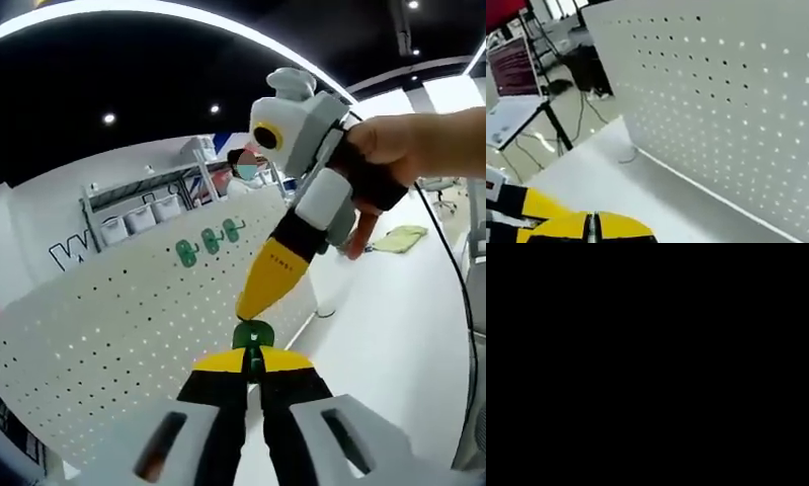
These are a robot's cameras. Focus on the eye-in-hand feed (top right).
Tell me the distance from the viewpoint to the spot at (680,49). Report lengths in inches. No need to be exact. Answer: 11 inches.
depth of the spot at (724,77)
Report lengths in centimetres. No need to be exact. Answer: 26 centimetres.
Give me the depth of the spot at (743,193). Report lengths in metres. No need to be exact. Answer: 0.36 metres.
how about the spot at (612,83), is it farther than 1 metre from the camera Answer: No.
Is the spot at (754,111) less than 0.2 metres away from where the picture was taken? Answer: No.
